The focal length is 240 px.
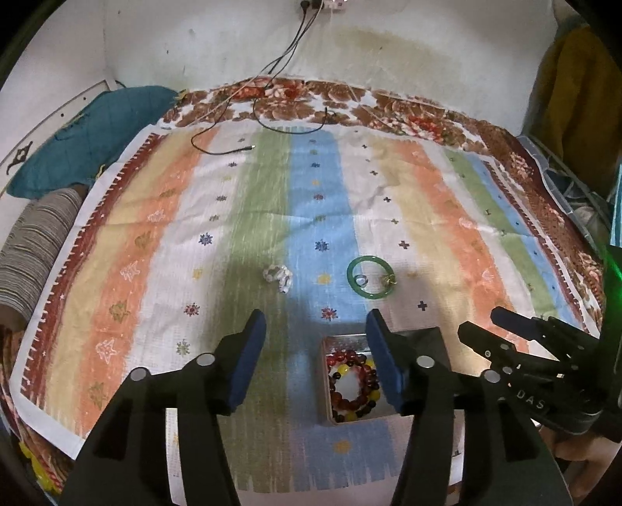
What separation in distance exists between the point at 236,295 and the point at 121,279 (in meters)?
0.207

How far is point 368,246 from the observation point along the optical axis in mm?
387

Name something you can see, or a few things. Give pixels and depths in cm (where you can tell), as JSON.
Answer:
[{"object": "striped bolster", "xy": [35, 249]}, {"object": "black cable", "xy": [247, 148]}, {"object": "striped cloth", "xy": [233, 234], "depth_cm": 36.9}, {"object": "white bead bracelet", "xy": [279, 276]}, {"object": "red bead bracelet", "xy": [352, 389]}, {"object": "teal cushion", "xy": [78, 144]}]

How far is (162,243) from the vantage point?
1.116 ft

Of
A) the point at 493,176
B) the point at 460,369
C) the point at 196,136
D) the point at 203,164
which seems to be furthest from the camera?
the point at 493,176

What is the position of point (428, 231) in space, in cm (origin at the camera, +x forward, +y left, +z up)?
(42.3, -21.8, 4.8)

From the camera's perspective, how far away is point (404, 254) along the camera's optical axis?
0.384m

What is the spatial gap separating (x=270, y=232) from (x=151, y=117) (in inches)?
27.32

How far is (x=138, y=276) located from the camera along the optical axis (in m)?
0.299

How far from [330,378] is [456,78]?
1.196 m

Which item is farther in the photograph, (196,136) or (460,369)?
(196,136)

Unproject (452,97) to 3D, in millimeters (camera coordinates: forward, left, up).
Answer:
(775, -626, 728)

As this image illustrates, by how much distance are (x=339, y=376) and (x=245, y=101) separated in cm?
87.3

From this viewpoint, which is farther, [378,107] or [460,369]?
[378,107]

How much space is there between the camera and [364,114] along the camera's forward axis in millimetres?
725

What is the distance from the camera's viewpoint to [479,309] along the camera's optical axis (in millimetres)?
333

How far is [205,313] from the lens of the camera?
0.285 metres

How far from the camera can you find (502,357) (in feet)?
0.359
